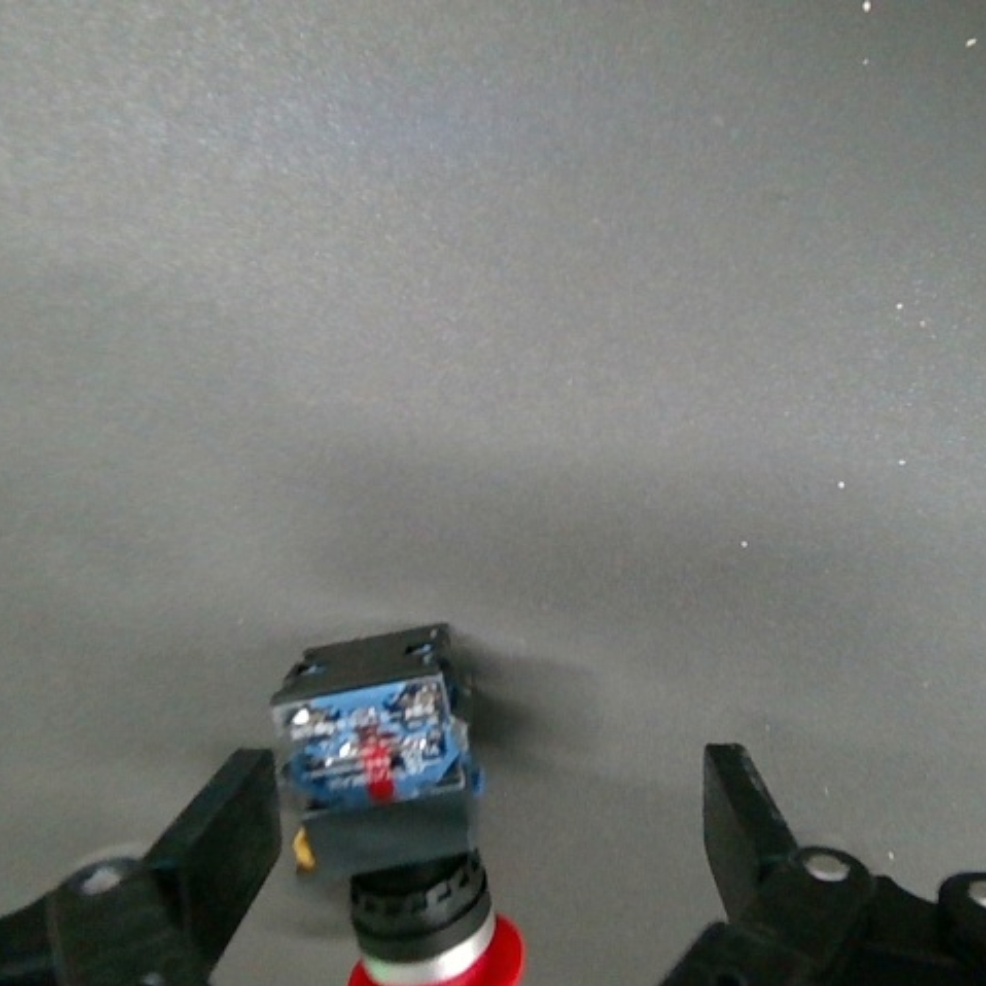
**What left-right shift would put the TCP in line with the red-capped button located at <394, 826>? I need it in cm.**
left by 1.8 centimeters

